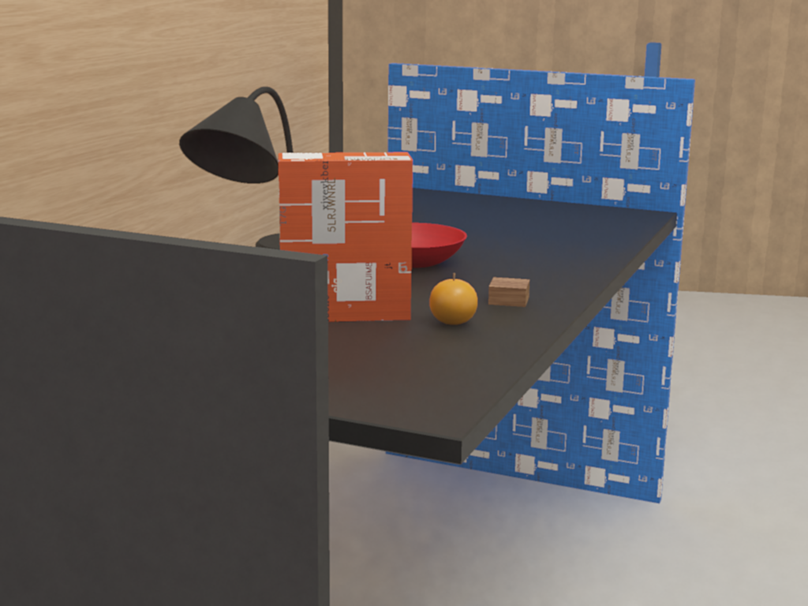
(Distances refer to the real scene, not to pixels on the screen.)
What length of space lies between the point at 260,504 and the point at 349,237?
0.706 m

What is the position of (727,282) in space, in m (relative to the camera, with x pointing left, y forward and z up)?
(-1.061, 3.963, 0.066)

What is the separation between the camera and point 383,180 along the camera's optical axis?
1576 millimetres

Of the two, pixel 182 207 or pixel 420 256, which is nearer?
pixel 420 256

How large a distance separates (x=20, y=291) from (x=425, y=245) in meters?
1.072

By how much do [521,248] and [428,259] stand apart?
22.2cm

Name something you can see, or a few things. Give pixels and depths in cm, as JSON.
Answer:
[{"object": "block", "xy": [509, 292], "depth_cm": 170.1}]

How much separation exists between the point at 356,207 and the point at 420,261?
0.995 feet

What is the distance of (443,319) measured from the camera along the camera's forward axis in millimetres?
1602

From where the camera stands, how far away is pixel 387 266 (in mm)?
1611

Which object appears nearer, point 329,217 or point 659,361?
point 329,217

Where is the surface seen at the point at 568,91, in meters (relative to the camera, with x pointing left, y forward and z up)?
(-0.317, 2.327, 0.408)

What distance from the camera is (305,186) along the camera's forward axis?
1568 mm

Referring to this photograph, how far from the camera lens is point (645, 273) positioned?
7.754 ft

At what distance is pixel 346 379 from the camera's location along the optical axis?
4.643ft

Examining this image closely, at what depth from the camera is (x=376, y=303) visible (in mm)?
1624

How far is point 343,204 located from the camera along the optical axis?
1580mm
